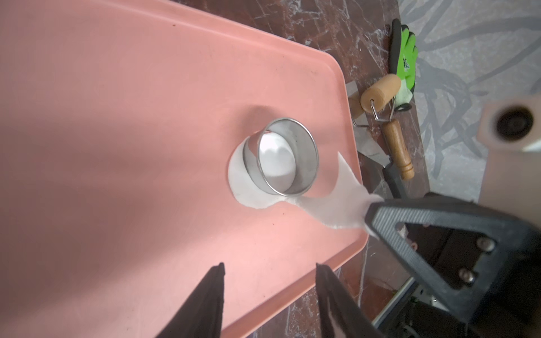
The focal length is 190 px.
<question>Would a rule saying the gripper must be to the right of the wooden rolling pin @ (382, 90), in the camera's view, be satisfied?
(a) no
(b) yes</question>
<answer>a</answer>
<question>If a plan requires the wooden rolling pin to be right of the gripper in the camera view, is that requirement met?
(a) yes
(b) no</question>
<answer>a</answer>
